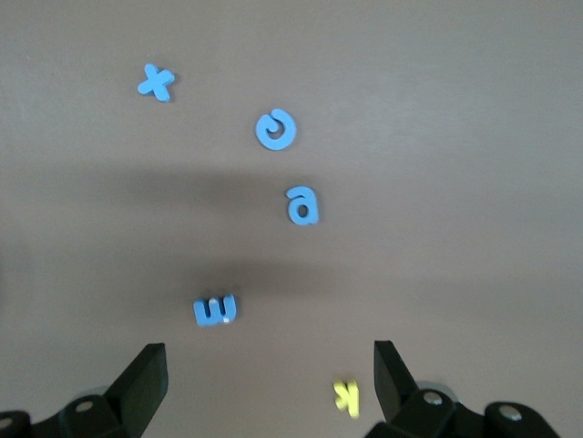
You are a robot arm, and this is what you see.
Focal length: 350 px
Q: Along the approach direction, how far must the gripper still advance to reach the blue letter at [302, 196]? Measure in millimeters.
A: About 143 millimeters along the axis.
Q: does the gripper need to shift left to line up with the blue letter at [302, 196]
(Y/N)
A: N
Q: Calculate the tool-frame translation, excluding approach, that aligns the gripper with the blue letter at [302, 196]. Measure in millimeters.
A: It's 20 millimeters to the right and 64 millimeters up.
